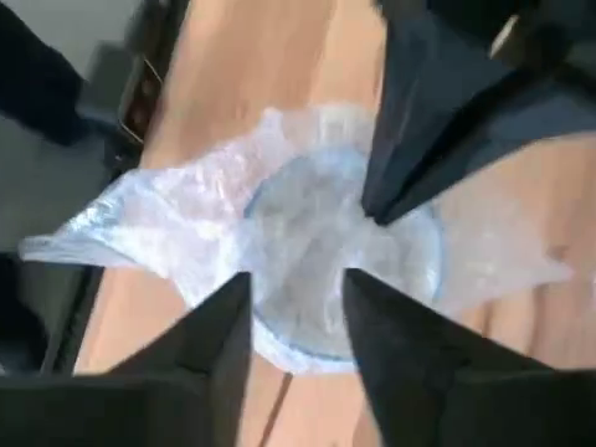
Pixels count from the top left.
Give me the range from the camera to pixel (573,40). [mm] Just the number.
118
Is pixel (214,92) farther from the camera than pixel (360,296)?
Yes.
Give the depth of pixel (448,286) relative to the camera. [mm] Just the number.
275
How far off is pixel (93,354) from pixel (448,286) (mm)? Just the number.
236
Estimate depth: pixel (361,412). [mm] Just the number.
260
